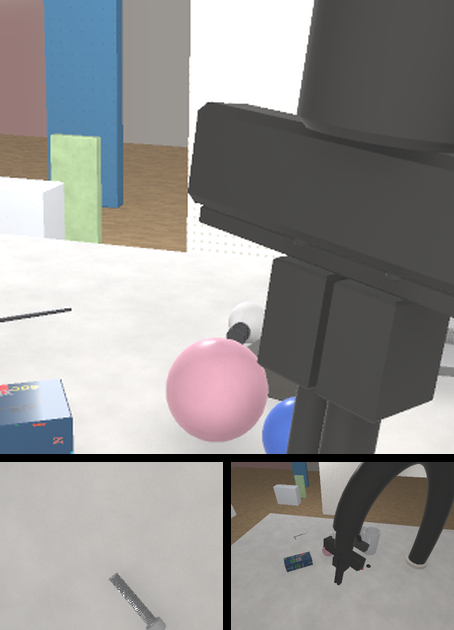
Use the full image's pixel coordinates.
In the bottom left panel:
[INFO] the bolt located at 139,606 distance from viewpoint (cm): 15
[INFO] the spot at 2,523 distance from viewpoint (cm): 17
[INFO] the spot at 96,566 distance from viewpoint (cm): 16
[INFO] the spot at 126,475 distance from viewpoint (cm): 15
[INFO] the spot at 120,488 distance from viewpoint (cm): 15
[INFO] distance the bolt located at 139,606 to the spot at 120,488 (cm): 6
